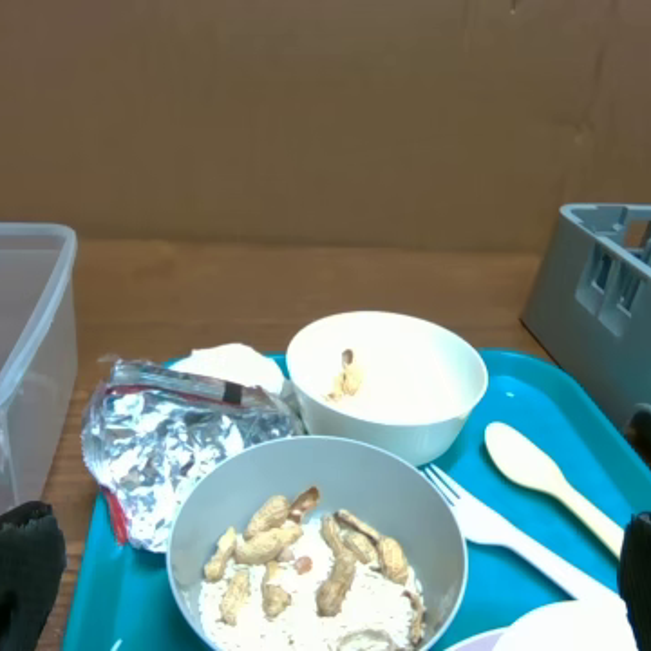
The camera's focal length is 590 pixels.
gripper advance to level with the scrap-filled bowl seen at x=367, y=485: 15.2 cm
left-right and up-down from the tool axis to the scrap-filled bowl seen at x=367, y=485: 1.2 cm to the right, 12.2 cm down
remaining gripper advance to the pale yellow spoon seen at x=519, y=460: 20.1 cm
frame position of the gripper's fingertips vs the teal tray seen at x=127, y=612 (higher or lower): higher
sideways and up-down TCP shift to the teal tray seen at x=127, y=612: 9.2 cm to the left, 14.8 cm down
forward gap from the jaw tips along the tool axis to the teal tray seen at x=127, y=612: 10.1 cm
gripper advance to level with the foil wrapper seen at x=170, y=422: 16.9 cm
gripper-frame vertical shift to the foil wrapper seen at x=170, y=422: 9.8 cm down
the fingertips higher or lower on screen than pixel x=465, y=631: higher
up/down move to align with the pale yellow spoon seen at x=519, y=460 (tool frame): 14.7 cm down
